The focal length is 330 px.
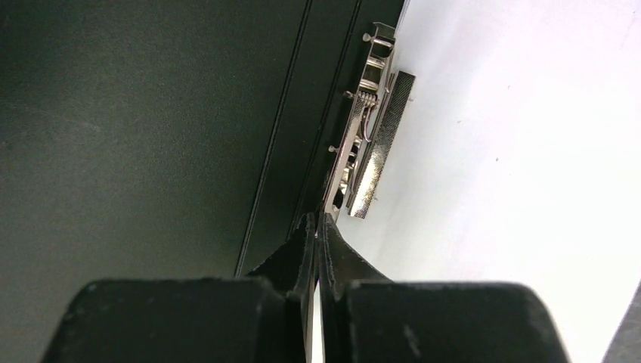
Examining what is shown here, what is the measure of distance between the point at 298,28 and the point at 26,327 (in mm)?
164

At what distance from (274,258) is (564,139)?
0.574ft

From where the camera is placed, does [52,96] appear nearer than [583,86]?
Yes

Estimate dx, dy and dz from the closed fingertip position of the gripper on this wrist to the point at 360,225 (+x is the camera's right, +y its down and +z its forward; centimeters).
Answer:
(2.1, 0.4, 1.0)

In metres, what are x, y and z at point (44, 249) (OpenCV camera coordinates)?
(-0.107, 0.026, 0.127)

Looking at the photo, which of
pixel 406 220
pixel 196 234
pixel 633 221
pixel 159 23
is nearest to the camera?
pixel 159 23

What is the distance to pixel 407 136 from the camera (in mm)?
152

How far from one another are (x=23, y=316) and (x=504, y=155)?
0.23m

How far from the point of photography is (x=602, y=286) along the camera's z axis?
0.740 ft

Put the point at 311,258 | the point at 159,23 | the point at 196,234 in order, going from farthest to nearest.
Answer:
the point at 196,234 > the point at 159,23 > the point at 311,258

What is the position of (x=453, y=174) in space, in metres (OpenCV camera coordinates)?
(0.068, -0.004, 0.165)

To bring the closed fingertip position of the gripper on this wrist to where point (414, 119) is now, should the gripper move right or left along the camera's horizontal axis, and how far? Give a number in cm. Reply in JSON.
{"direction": "right", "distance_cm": 4.5}

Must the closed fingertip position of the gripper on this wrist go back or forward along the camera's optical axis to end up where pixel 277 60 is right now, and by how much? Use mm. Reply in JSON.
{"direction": "back", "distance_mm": 22}

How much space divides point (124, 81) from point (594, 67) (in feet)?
0.72

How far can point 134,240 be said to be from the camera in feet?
0.44

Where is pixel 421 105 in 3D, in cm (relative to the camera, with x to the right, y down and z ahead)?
(4.7, -3.5, 14.9)

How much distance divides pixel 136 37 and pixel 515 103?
16.9cm

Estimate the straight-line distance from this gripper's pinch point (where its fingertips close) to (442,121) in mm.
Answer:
76

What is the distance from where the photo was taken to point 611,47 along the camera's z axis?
166mm

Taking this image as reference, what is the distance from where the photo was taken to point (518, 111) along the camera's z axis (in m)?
0.16

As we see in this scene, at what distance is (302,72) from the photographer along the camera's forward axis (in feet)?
0.43

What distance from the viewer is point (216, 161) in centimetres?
13.3

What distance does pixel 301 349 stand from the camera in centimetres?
6.1

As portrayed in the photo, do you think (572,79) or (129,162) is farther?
(572,79)

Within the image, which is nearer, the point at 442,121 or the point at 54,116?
the point at 54,116

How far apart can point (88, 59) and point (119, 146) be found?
3.1 centimetres

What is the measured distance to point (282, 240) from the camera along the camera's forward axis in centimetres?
15.1
